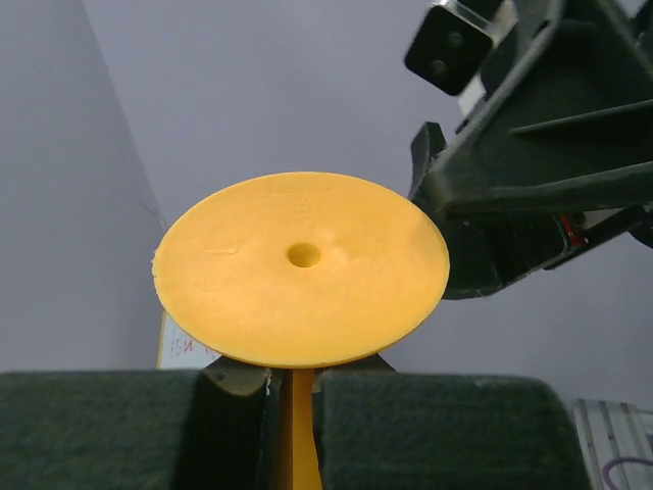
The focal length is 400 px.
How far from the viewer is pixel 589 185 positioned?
0.350 feet

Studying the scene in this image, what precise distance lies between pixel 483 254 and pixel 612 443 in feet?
1.952

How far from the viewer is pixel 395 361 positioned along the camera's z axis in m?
0.768

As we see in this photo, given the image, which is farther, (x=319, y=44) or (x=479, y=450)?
(x=319, y=44)

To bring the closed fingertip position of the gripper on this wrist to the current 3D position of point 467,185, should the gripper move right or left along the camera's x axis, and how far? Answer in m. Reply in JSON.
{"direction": "right", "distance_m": 0.042}

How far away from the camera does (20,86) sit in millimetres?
575

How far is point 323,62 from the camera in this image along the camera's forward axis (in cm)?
56.0

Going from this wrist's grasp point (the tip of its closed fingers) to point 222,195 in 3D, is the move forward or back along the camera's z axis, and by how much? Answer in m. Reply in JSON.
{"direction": "back", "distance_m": 0.030}

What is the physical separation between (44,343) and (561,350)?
81.3cm

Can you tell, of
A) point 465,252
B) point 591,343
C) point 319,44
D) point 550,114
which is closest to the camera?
point 550,114

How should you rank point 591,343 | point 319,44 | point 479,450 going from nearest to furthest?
point 479,450 → point 319,44 → point 591,343

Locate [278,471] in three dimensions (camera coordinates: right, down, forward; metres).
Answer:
(-0.009, 0.039, 0.070)

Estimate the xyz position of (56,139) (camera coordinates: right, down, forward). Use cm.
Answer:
(-43.0, -17.4, 62.1)

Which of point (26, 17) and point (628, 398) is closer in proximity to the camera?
point (26, 17)

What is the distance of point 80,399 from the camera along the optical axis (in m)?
0.033

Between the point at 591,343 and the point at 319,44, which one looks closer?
the point at 319,44

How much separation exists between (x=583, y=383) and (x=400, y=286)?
71.4 cm

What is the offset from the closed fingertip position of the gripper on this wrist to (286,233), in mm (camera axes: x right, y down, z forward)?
(-5, -23, -41)

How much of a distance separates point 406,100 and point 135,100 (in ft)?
1.580

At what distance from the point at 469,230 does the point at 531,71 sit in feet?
0.264

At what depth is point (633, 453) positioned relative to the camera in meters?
0.565

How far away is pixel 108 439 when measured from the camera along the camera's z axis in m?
0.031

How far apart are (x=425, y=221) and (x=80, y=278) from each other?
705 mm

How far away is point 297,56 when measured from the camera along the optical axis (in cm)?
56.7

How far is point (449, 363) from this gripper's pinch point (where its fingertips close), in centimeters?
64.6

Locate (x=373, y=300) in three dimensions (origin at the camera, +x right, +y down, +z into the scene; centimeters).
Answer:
(1.0, 1.2, 9.3)

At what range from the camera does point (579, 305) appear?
1.959 feet
